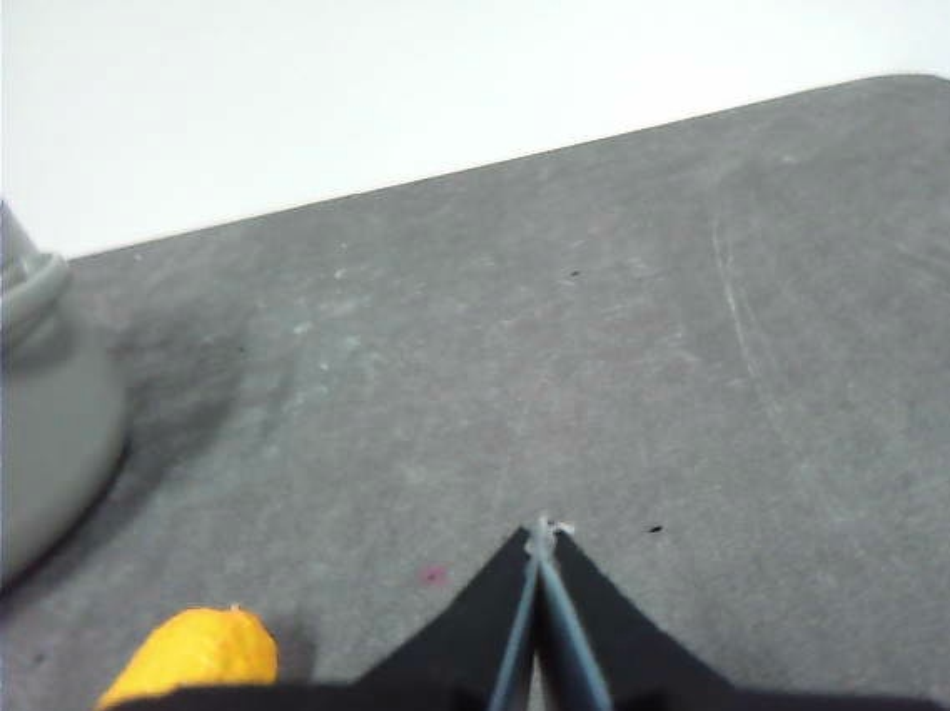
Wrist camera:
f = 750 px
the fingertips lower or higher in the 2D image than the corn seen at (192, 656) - higher
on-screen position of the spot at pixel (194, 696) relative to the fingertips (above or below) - below
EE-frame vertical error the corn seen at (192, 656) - 83 mm down
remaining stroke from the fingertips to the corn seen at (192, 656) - 70 mm
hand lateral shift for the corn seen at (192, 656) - 107 mm to the left
